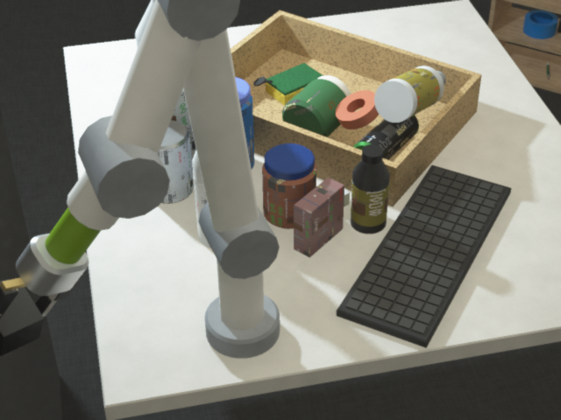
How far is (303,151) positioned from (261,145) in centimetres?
17.1

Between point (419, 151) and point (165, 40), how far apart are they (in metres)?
0.66

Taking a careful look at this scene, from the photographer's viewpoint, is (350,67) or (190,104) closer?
(190,104)

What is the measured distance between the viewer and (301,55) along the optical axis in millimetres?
1902

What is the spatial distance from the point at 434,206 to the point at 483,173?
0.14 meters

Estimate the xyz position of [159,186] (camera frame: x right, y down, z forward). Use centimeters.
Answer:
(-12.2, -2.4, 105.0)

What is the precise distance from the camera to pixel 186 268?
147.6cm

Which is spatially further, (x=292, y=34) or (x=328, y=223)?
(x=292, y=34)

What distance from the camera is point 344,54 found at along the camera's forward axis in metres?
1.84

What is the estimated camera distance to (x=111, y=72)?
6.138 feet

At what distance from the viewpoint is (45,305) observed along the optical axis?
122.3 cm

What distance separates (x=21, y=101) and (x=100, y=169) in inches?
98.48

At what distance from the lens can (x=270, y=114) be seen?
1.76m

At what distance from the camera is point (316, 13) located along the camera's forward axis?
12.584ft

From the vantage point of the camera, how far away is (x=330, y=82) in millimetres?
1681

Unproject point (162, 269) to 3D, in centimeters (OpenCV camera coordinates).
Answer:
(-16.8, 8.5, 147.3)

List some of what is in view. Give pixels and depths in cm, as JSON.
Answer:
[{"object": "box", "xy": [318, 217], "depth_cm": 145.9}, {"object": "jar", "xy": [286, 181], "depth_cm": 147.8}]

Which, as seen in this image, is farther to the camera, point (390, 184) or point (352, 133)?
point (352, 133)
